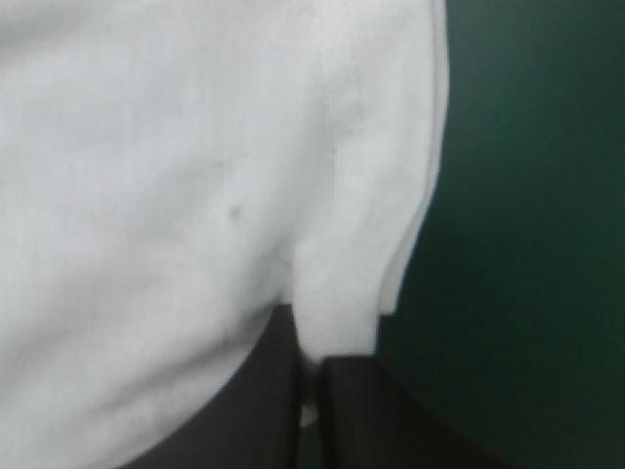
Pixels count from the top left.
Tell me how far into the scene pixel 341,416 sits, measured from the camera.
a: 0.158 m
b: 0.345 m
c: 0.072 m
c: 0.072 m

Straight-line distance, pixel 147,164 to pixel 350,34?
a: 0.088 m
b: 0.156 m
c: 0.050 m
c: 0.050 m

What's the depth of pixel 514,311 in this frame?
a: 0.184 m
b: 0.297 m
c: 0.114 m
c: 0.114 m

